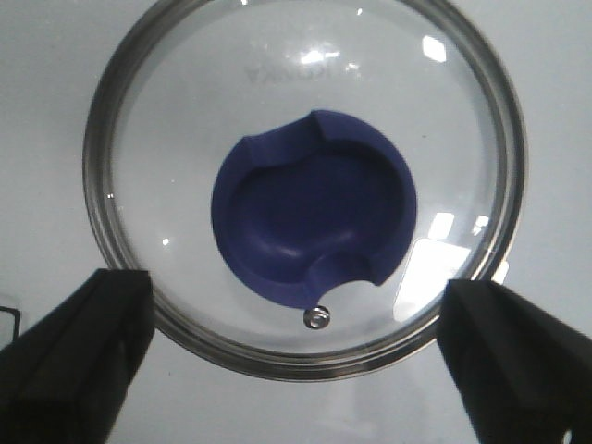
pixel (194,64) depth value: 184 millimetres
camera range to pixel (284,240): 147 millimetres
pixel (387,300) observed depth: 202 millimetres
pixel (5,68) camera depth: 184 millimetres
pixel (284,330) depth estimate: 205 millimetres
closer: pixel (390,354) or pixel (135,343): Pixel (135,343)
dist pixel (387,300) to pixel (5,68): 186 millimetres
